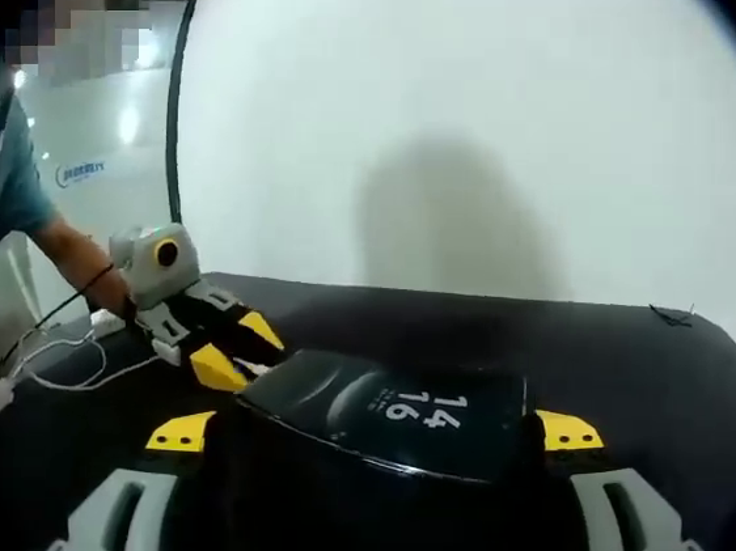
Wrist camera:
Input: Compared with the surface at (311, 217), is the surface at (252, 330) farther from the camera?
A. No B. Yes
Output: A
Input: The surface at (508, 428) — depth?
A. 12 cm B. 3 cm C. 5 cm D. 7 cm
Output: D
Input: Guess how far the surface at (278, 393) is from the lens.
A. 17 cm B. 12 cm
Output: B
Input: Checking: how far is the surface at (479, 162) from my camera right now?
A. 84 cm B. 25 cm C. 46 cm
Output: B
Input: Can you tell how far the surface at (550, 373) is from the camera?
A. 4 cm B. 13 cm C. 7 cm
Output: B
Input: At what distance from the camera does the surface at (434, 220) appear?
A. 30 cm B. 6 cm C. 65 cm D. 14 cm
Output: A
